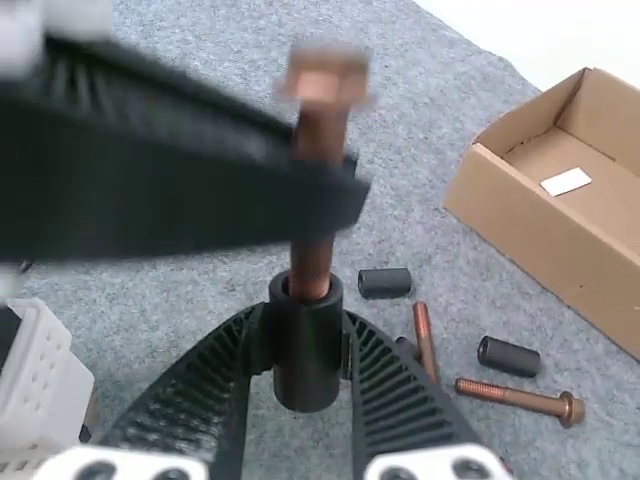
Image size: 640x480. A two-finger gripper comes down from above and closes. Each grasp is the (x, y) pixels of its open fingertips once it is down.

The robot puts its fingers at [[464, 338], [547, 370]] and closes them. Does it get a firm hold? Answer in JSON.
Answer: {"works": true}

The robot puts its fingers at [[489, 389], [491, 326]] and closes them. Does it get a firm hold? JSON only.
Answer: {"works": true}

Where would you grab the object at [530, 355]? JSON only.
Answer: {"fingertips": [[502, 389], [506, 335]]}

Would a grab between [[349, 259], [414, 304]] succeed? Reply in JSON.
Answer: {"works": false, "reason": "slips"}

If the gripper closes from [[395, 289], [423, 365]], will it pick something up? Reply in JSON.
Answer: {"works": false, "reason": "finger_hits_object"}

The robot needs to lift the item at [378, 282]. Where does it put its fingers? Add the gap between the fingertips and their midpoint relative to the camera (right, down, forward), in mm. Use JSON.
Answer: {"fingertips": [[377, 263], [388, 311]], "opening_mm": 39, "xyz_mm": [37, 32, 315]}

